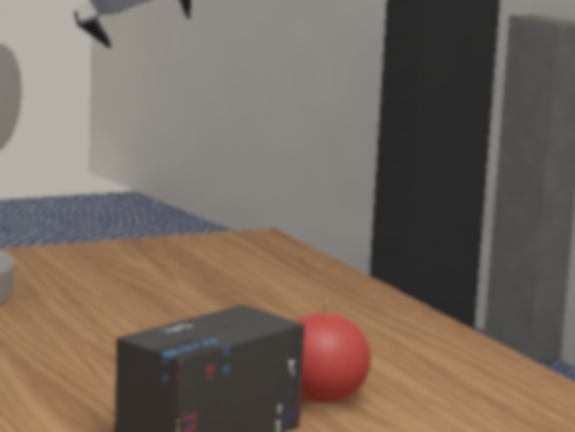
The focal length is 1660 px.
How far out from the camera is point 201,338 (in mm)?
1136

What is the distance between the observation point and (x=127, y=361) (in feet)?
3.692

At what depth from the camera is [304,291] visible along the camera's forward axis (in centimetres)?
154.7

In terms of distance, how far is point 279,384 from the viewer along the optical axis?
3.850 feet

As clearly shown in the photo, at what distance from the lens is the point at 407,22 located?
2946 millimetres

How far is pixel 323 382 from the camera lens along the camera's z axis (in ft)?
4.023

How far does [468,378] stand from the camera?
1.331 metres
